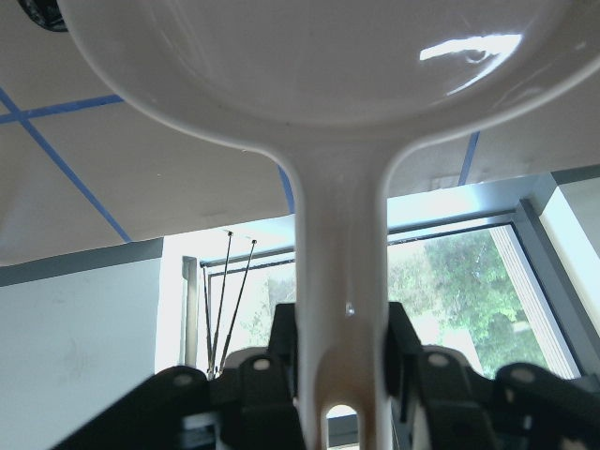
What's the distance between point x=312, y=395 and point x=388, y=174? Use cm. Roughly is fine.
7 centimetres.

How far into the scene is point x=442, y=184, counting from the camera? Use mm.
620 millimetres.

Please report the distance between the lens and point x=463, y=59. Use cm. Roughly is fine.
17 centimetres.

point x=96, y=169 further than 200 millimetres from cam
Yes.

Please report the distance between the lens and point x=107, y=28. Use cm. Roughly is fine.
15 centimetres.

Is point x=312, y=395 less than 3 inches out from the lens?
No.

